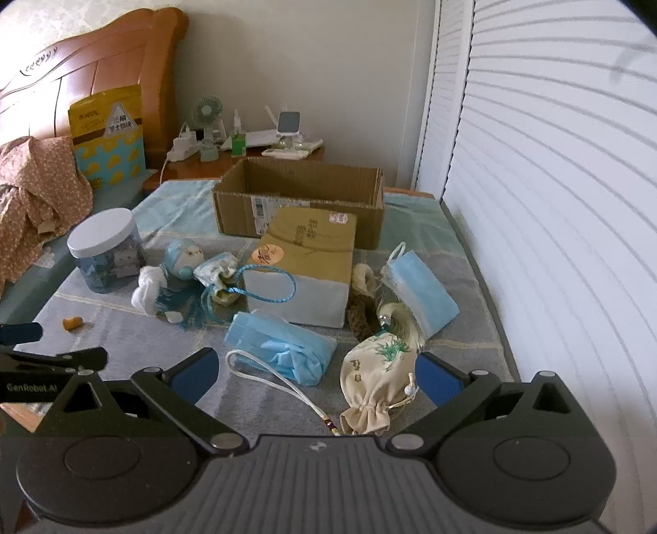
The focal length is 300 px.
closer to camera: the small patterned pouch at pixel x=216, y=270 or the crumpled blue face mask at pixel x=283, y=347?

the crumpled blue face mask

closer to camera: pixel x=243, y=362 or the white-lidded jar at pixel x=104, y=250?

pixel x=243, y=362

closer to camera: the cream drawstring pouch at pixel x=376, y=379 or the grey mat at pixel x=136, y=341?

the cream drawstring pouch

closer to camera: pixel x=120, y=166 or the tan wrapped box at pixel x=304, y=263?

the tan wrapped box at pixel x=304, y=263

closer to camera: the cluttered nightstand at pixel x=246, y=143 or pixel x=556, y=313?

pixel x=556, y=313

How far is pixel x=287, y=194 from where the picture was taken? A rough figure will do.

0.50 m

